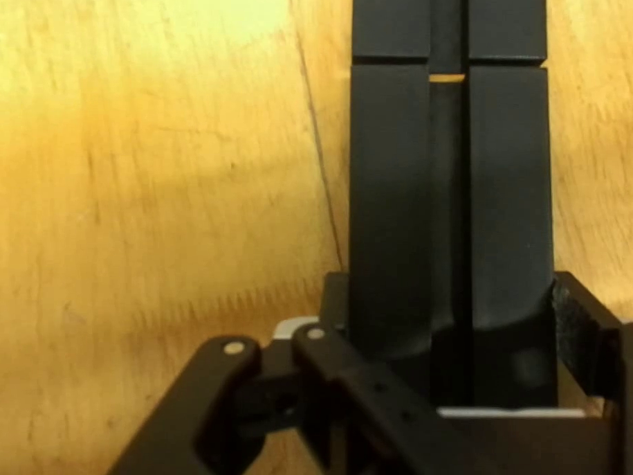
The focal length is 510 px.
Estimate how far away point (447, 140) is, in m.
0.167
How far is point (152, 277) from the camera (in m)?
0.169
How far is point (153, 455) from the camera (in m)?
0.081
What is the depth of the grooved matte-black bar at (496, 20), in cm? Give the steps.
Actual size ≈ 2.6 cm
Edge pixels: (468, 20), (546, 20)
Size in pixels = 546 - 468 = 78 px
Distance from the camera = focal length · actual size / size in pixels = 510 · 2.6 / 78 = 17.0 cm
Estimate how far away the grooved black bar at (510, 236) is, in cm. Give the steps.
Actual size ≈ 2.5 cm
Edge pixels: (470, 237), (551, 235)
Size in pixels = √((551 - 470)² + (237 - 235)²) = 81 px
Distance from the camera = focal length · actual size / size in pixels = 510 · 2.5 / 81 = 15.7 cm
